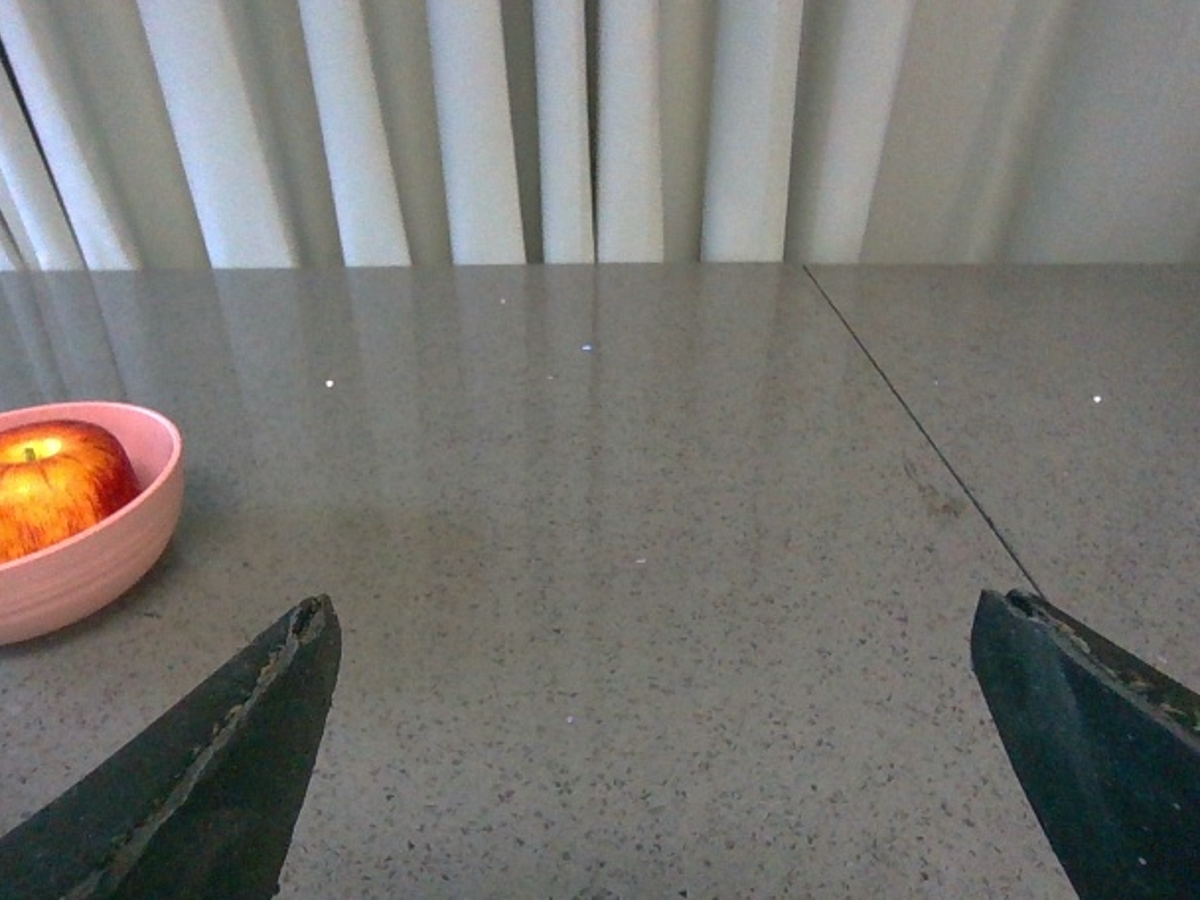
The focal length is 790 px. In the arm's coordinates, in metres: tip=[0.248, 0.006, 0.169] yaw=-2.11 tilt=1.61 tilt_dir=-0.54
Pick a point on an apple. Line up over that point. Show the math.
Apple: at (36, 492)
Where the gripper would land: below the picture
Error right in the picture ≈ -0.217 m
Error up in the picture ≈ 0.176 m
Picture right, in the arm's axes = (cos(yaw), sin(yaw)) = (cos(-2.11), sin(-2.11)) = (-0.513, -0.858)
Picture up, in the arm's axes = (-sin(yaw), cos(yaw)) = (0.858, -0.513)
Move = error right · picture right + error up · picture up = -0.217 · (-0.513, -0.858) + 0.176 · (0.858, -0.513) = (0.262, 0.096) m
Goal = tip + move = (0.248, 0.006) + (0.262, 0.096) = (0.510, 0.102) m
Length of the move = √(0.262² + 0.096²) = 0.279 m
Lined up before moving (within 0.02 m)? 0.279 ≥ 0.02, so no
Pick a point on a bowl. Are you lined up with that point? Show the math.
Bowl: at (75, 555)
Where the gripper would land: below the picture
Error right in the picture ≈ -0.192 m
Error up in the picture ≈ 0.151 m
Picture right, in the arm's axes = (cos(yaw), sin(yaw)) = (cos(-2.11), sin(-2.11)) = (-0.513, -0.858)
Picture up, in the arm's axes = (-sin(yaw), cos(yaw)) = (0.858, -0.513)
Move = error right · picture right + error up · picture up = -0.192 · (-0.513, -0.858) + 0.151 · (0.858, -0.513) = (0.228, 0.087) m
Goal = tip + move = (0.248, 0.006) + (0.228, 0.087) = (0.476, 0.093) m
Length of the move = √(0.228² + 0.087²) = 0.244 m
Lined up (within 0.02 m)? 0.244 ≥ 0.02, so no
